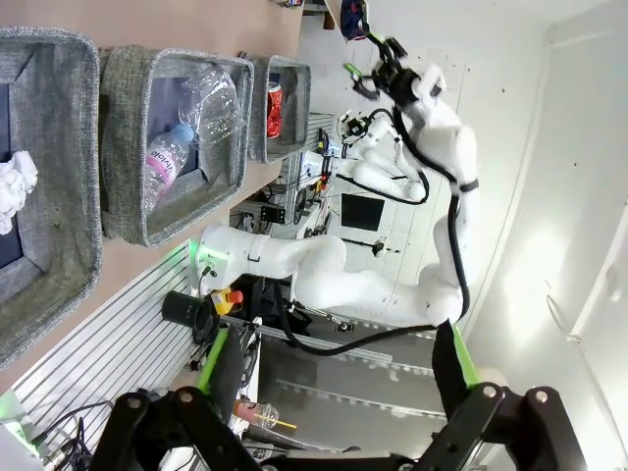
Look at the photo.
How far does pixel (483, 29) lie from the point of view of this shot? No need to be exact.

289 centimetres.

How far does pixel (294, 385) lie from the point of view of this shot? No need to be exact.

329 centimetres.

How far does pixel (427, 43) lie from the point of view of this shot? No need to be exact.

311 centimetres.

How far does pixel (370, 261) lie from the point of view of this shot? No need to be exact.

402 centimetres.

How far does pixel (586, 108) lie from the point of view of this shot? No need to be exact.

210 centimetres.

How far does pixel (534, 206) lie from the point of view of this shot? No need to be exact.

292 centimetres.

